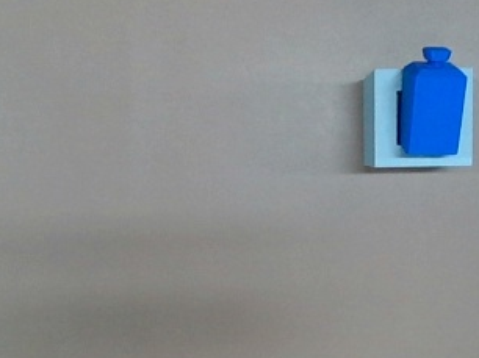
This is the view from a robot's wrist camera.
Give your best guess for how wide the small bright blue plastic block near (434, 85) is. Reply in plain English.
Around 0.051 metres, I'd say.

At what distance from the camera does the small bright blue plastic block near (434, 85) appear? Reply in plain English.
I'd say 0.508 metres.

